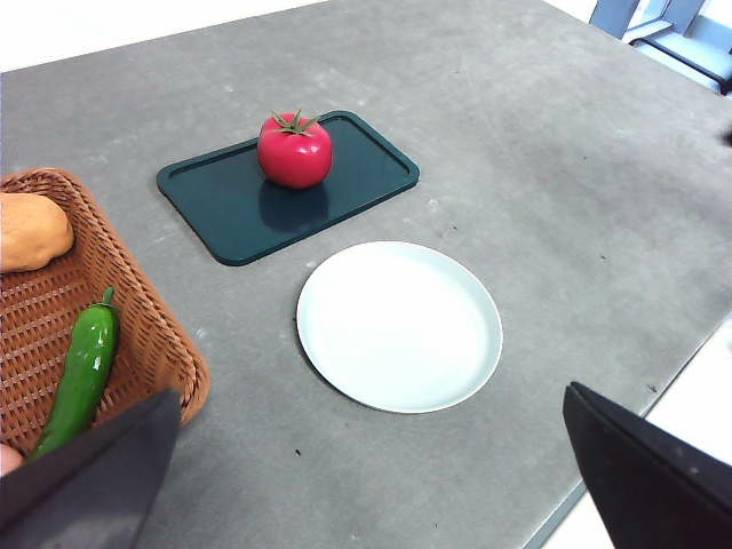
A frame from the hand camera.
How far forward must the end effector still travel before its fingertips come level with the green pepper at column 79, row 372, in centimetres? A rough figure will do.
About 22cm.
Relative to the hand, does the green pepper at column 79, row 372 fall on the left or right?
Left.
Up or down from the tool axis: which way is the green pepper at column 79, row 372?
Down.
